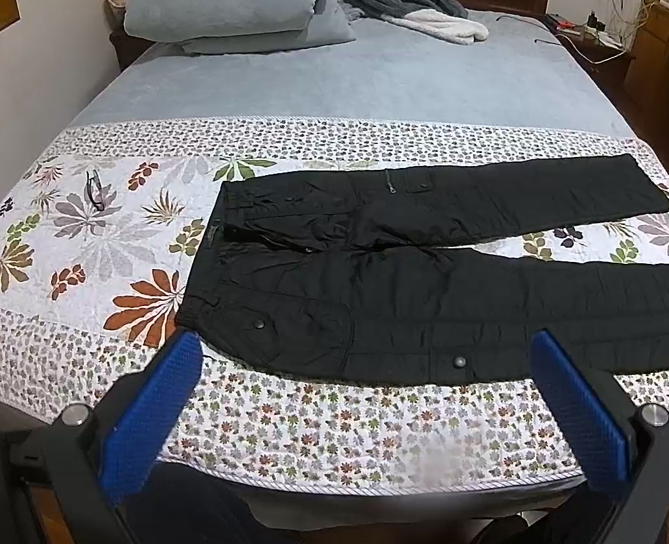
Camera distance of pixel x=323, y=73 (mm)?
Roughly 1089 mm.
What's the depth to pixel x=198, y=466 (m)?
Its depth is about 0.436 m.
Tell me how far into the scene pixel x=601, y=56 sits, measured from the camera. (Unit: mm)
Pixel x=601, y=56 sits about 1519 mm away.
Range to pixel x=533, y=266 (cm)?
Roughly 60.0 cm from the viewpoint.
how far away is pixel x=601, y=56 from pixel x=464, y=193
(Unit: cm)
My estimate is 170.0 cm.
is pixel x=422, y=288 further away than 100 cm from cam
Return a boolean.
False
